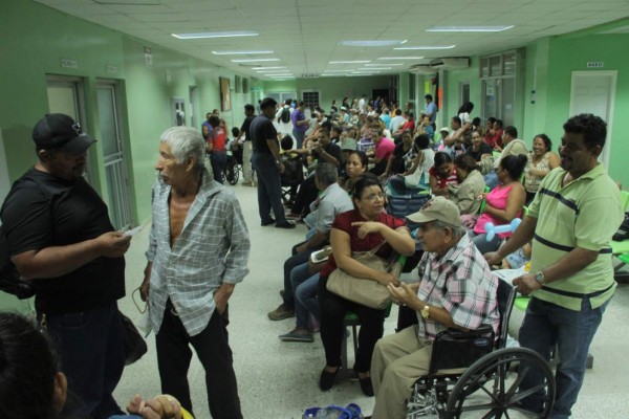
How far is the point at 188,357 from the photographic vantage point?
229 cm

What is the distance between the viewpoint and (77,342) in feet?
6.60

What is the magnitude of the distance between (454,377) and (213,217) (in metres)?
1.30

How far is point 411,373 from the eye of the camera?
2188mm

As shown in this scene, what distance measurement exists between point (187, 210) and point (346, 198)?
1665 millimetres

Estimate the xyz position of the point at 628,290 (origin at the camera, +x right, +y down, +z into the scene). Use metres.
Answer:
(2.65, 0.69, 4.16)

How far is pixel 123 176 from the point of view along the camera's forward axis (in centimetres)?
641

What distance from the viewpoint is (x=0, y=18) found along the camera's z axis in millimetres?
3613

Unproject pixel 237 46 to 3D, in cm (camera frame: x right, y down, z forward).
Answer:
(-134, -284, 858)

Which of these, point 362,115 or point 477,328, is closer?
point 477,328

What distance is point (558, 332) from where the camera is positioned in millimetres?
2342

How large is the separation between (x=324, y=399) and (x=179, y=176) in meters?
1.56

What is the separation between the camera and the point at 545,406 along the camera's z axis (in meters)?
2.33

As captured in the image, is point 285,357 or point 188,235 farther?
point 285,357

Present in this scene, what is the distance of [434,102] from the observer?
17234mm

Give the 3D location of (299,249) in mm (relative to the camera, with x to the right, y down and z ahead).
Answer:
(-118, 312, 3811)

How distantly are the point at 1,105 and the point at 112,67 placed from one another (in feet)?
8.27

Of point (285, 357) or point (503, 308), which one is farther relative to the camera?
point (285, 357)

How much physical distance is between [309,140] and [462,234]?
691 centimetres

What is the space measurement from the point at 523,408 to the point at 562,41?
7.78 meters

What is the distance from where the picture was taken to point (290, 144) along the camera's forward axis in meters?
8.21

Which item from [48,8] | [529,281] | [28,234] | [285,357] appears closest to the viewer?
[28,234]

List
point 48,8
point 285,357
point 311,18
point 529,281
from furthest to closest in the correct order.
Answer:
point 311,18
point 48,8
point 285,357
point 529,281
